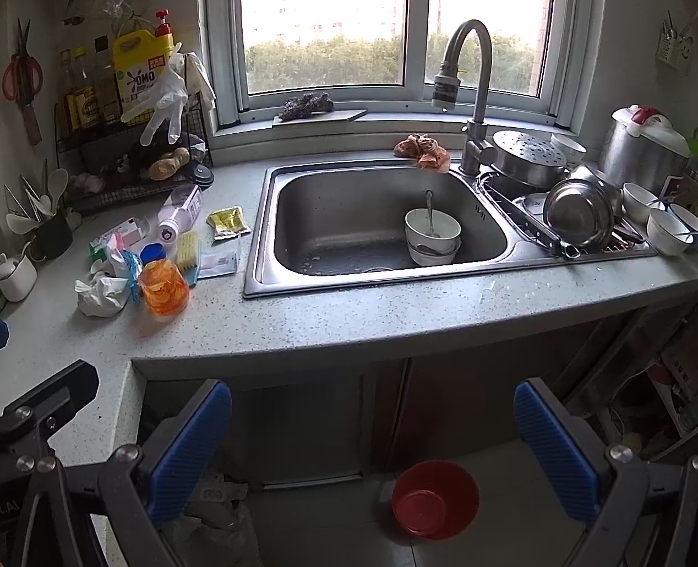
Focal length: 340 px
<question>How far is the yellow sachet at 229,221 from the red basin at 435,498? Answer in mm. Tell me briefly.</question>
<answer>897 mm</answer>
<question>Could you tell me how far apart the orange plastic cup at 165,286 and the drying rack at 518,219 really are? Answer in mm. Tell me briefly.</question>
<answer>Estimated: 580 mm.</answer>
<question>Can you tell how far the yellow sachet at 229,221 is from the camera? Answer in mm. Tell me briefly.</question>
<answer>556 mm or so.</answer>
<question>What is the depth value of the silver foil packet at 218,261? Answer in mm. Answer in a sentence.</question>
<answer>The camera is 482 mm from the silver foil packet at 218,261.</answer>
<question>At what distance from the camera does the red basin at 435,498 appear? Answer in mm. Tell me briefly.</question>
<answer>The depth is 811 mm.</answer>
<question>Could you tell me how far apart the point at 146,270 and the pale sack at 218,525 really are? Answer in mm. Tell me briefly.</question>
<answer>Close to 655 mm.</answer>
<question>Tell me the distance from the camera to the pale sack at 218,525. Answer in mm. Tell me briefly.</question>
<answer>The depth is 625 mm.</answer>
